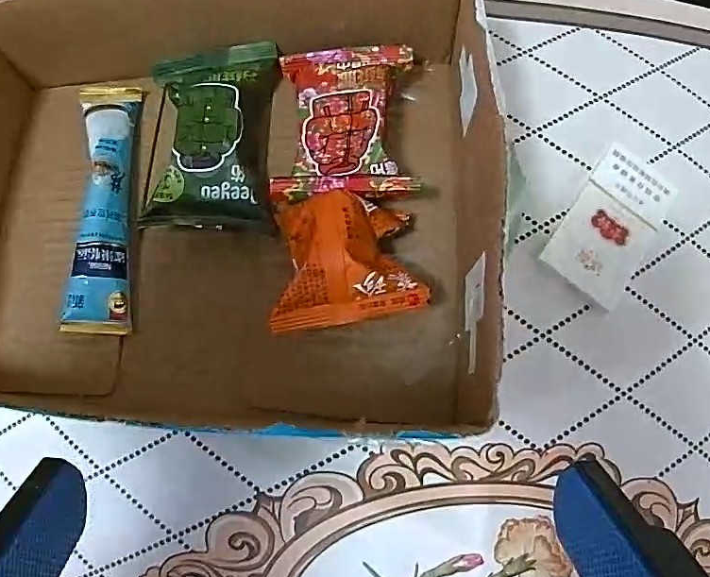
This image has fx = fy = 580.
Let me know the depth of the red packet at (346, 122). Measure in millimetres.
336
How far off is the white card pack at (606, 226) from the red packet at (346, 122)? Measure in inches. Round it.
7
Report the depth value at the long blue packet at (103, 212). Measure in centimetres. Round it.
34
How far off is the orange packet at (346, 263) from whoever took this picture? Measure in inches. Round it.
11
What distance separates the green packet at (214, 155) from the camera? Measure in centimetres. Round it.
33
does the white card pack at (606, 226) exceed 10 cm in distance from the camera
yes
